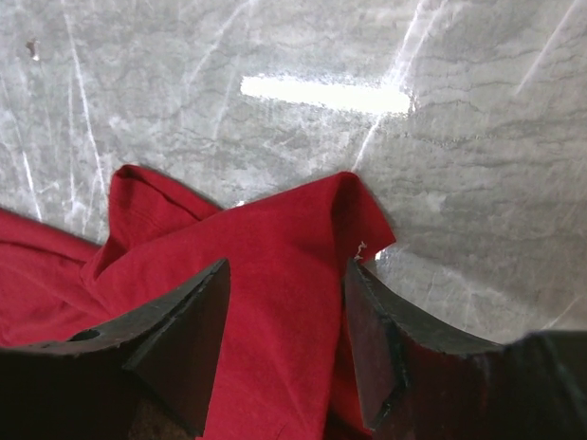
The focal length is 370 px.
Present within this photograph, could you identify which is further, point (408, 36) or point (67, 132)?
point (67, 132)

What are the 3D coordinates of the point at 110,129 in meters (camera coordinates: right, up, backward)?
(-0.117, 0.058, -0.238)

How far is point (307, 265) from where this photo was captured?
0.552 ft

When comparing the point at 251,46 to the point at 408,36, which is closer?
the point at 408,36

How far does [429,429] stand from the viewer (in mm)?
59

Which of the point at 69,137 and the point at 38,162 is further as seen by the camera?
the point at 38,162

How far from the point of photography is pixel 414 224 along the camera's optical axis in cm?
15.6

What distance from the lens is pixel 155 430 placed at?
7.6cm

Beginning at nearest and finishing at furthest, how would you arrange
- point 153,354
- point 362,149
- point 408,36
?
point 153,354
point 408,36
point 362,149

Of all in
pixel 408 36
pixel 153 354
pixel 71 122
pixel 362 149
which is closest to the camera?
pixel 153 354

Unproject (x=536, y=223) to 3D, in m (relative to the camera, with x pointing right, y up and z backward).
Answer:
(0.088, -0.001, -0.133)

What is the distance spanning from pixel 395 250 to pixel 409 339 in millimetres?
97

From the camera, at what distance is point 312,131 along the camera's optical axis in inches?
6.59

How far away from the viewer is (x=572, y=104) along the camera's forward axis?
0.118m

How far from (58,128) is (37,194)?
0.076 meters

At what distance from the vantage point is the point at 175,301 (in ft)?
0.328

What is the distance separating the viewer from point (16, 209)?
33.6 cm

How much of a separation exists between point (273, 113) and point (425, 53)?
0.232 feet

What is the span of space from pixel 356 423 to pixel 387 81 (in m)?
0.160

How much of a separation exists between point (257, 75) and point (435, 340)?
14.4cm

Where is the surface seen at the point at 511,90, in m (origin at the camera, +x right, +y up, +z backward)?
(0.075, 0.044, -0.125)

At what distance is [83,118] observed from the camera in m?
0.249

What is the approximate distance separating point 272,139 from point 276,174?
17mm
